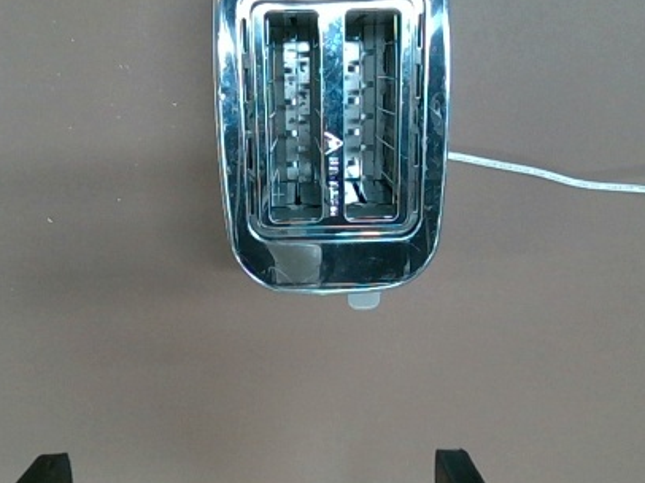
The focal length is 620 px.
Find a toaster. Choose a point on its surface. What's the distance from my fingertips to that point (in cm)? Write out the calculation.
Where the fingertips would meet: at (254, 463), depth ~ 16.4 cm
Toaster: at (332, 124), depth ~ 40.7 cm
Ahead = object depth - fingertip depth = 40.7 - 16.4 = 24.3 cm
Right of the fingertips ~ 3.6 cm
Down from the fingertips ~ -13.5 cm
Straight-line distance = sqrt(ahead**2 + right**2 + down**2) = sqrt(24.3**2 + 3.6**2 + (-13.5)**2) = 28.0 cm
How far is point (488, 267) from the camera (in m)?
0.615
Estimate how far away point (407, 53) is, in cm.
39.9
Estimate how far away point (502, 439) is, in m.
0.664
